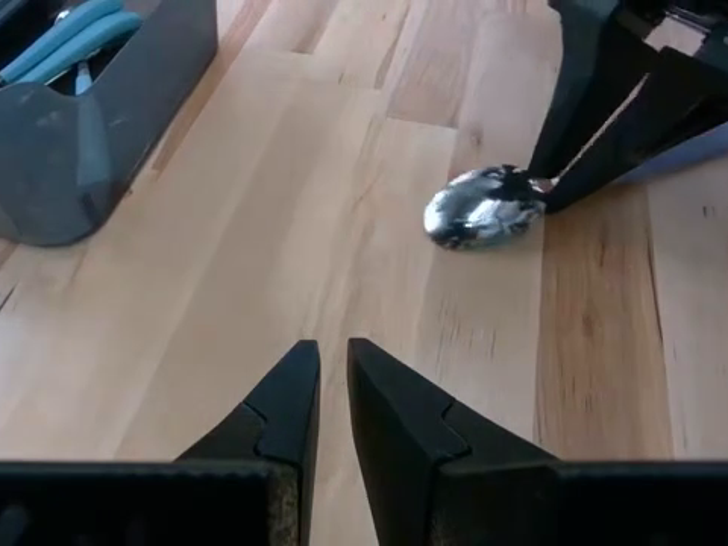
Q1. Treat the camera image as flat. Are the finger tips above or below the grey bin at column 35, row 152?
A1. Below

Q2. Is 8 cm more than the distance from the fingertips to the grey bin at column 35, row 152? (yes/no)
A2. No

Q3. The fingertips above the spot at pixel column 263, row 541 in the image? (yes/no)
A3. Yes

